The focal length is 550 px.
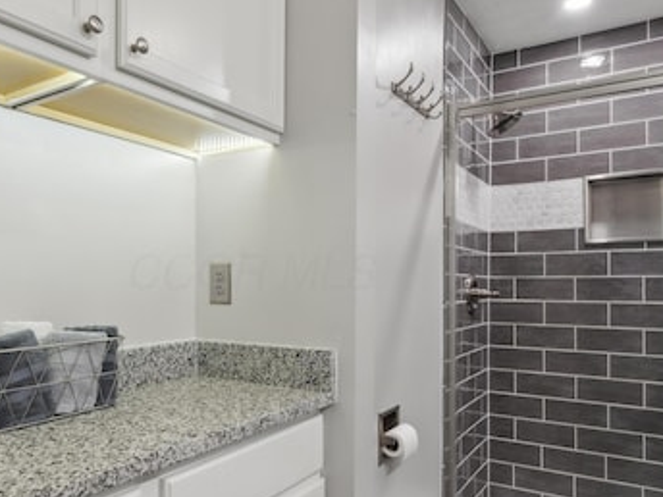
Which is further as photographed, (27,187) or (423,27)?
(423,27)

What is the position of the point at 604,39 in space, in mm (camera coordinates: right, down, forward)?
(1241, -969, 2813)

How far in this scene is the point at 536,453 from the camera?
277 centimetres

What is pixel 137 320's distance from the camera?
1.37 meters

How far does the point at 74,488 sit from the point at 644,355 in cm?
258

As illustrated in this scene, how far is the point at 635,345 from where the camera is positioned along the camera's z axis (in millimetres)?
2636

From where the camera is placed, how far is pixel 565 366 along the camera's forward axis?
2740mm

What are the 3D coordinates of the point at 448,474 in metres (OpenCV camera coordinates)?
(0.45, 0.90, 2.22)

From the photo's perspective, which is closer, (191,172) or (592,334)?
(191,172)

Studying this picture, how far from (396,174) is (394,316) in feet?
1.50

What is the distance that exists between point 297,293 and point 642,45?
2248 millimetres

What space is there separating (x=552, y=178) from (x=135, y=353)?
220 centimetres

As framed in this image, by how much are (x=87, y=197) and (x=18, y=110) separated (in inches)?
9.7

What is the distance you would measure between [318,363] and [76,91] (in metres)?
0.82

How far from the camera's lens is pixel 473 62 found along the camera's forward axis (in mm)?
2697

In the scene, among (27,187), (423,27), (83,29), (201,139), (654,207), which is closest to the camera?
(83,29)

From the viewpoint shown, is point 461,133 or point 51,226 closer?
point 51,226

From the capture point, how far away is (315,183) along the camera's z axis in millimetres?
1395

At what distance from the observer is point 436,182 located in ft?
7.22

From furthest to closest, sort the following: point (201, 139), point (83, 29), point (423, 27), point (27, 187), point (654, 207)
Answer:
point (654, 207)
point (423, 27)
point (201, 139)
point (27, 187)
point (83, 29)

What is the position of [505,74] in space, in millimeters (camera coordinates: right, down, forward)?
(859, -882, 2987)

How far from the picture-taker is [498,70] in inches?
118

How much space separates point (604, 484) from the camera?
2652 millimetres
